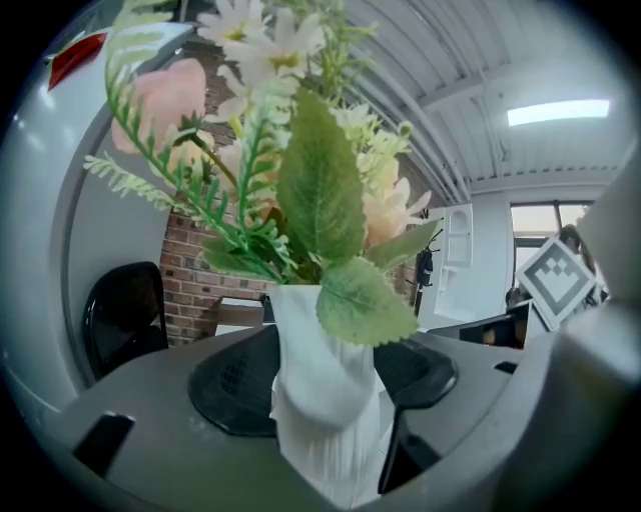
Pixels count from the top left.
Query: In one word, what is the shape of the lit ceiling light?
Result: Rectangular
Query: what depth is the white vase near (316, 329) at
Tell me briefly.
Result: Somewhere near 68 millimetres.
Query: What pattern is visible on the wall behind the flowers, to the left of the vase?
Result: The wall shows a pattern of bricks separated by lighter mortar lines.
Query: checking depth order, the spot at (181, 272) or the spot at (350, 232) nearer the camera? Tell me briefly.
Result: The spot at (350, 232).
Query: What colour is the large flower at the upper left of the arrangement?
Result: Pale pink
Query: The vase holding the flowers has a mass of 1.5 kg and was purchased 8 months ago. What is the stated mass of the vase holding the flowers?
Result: 1.5 kg
